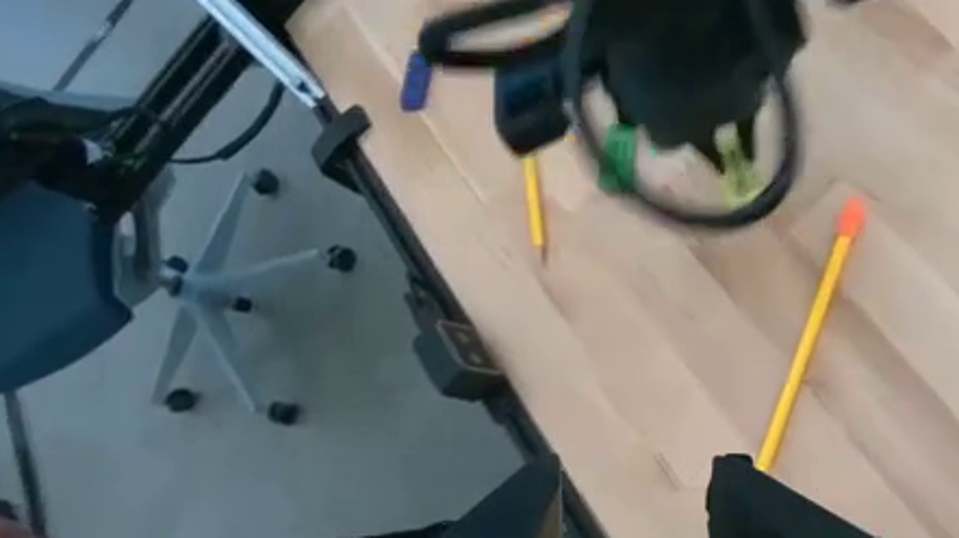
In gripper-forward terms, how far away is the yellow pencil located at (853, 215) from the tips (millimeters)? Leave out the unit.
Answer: 308
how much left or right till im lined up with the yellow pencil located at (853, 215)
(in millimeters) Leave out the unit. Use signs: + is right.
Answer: +147
